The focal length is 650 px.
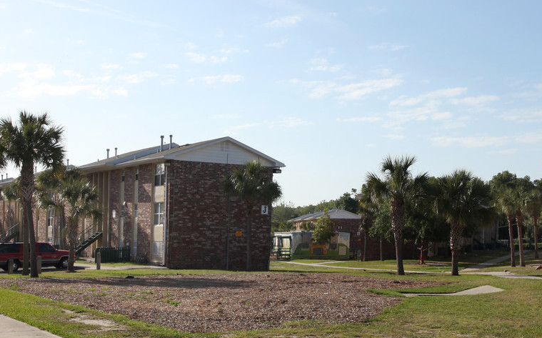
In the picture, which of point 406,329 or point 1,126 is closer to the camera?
point 406,329

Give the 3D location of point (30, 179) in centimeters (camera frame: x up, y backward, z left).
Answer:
(-46, -2833, 1010)

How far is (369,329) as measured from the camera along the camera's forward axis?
38.6ft

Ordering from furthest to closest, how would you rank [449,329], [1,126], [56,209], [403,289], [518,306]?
1. [56,209]
2. [1,126]
3. [403,289]
4. [518,306]
5. [449,329]

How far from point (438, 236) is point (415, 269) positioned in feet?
31.1

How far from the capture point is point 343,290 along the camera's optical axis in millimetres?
19812

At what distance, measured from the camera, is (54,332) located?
36.9ft

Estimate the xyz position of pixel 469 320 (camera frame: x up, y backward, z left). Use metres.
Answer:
(-3.06, -12.95, -4.01)

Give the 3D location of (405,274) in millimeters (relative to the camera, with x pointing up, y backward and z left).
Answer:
(-5293, -32547, -6765)

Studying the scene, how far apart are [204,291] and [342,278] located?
25.4ft

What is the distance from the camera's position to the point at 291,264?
50.6 metres

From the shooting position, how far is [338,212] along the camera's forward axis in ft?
214

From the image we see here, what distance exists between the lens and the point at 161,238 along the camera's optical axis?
42.6 m

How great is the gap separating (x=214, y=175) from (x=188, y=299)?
2593 centimetres

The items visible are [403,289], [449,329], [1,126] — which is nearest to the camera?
[449,329]

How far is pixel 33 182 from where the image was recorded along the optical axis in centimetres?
2858

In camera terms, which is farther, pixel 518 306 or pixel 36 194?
pixel 36 194

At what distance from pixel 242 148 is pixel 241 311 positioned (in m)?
29.7

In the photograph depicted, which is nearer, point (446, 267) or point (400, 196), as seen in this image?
point (400, 196)

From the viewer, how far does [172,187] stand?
41.3 meters

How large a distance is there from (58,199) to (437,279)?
38226 mm

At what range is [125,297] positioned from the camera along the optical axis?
1792 centimetres

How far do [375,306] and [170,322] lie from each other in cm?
532
